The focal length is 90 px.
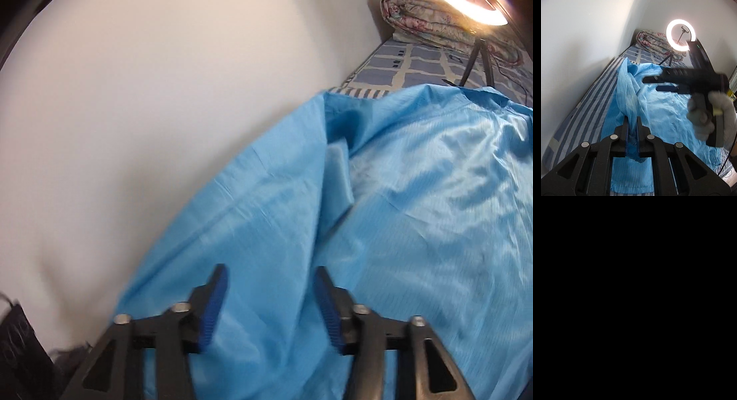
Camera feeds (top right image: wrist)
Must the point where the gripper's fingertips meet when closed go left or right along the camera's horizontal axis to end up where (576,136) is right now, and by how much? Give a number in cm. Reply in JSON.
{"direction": "left", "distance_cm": 15.5}

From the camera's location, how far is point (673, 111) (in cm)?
38.5

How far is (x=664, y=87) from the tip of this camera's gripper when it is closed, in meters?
0.129

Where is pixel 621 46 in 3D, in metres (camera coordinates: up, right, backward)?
(0.442, -0.144, -0.694)

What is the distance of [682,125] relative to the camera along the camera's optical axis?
0.339 meters

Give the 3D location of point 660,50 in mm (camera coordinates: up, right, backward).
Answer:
(681, 323, -1195)

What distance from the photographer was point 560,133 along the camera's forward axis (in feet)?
0.566

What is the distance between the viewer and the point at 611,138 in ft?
0.246

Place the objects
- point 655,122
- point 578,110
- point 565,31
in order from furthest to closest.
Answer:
1. point 655,122
2. point 578,110
3. point 565,31

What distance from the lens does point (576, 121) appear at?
0.723 ft

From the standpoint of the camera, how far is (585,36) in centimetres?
19.2

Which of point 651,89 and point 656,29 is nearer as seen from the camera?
point 651,89

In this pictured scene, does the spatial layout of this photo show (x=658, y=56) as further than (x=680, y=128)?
Yes

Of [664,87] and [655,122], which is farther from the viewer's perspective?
[655,122]

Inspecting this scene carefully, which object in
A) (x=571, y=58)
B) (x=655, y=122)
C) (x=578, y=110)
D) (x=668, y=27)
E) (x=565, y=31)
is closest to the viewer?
(x=565, y=31)

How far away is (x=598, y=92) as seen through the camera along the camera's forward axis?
33.2cm

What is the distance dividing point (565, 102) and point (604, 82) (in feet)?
0.651

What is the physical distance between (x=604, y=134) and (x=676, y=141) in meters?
0.241

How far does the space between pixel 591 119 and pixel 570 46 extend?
214 millimetres

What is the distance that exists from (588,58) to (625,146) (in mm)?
329

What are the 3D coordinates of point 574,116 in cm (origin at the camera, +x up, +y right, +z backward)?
(-5.8, -19.2, -22.8)

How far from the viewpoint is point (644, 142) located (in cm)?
7.6

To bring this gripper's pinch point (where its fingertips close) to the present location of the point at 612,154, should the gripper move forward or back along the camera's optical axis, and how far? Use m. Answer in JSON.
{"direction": "back", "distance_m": 0.066}

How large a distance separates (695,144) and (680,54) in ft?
4.194

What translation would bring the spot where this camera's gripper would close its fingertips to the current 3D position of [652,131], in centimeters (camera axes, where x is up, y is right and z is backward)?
(-7.7, 5.7, -15.5)

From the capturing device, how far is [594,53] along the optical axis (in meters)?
0.304

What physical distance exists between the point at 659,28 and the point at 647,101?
4.878 feet
